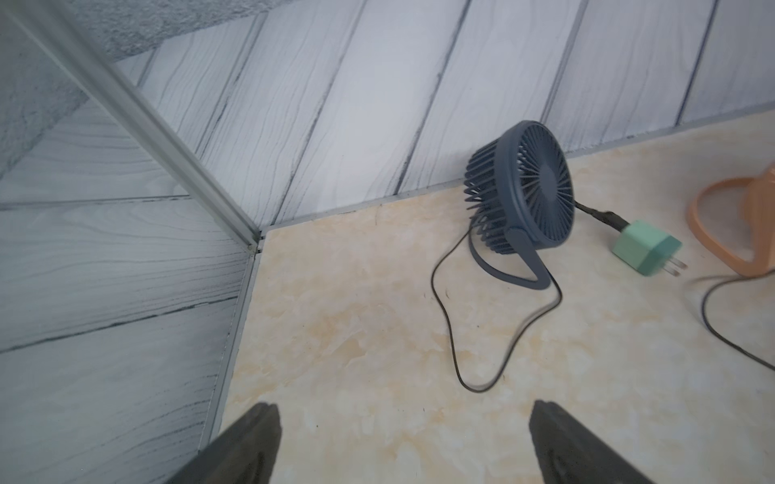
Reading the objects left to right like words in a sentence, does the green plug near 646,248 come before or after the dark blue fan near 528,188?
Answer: after
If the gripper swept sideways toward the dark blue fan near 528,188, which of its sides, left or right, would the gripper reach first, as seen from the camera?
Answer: left
